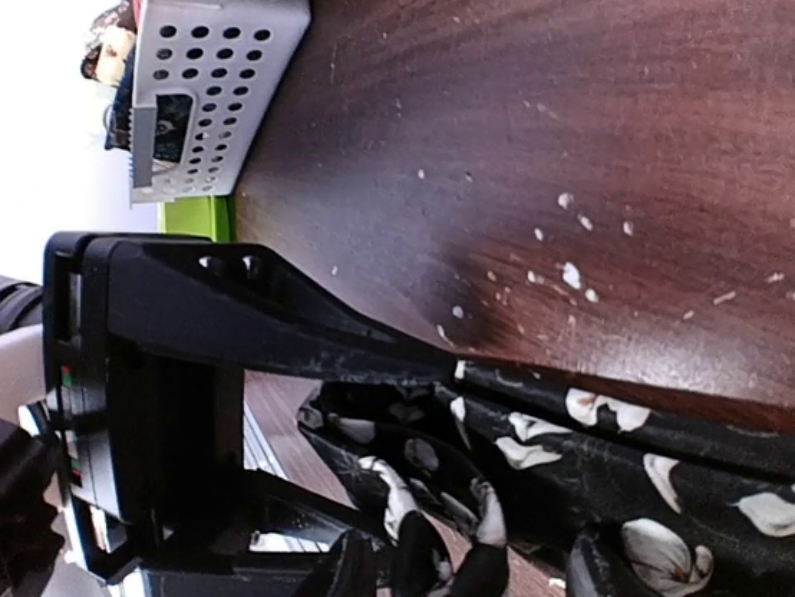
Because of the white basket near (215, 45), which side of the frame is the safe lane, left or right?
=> right
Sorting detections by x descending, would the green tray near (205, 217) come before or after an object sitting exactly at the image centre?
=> after
